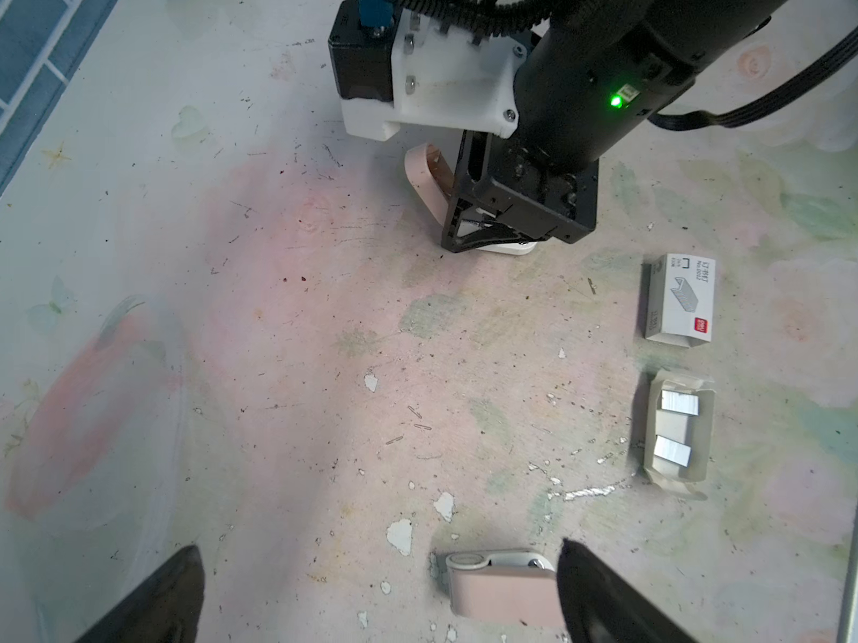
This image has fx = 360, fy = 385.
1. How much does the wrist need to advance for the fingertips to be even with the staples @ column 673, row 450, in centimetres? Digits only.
11.5
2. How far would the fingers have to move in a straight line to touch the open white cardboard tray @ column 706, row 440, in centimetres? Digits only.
24.5
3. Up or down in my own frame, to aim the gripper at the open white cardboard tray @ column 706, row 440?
down
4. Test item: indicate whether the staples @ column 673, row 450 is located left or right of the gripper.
right
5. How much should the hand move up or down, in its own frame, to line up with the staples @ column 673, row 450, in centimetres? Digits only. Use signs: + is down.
6.9
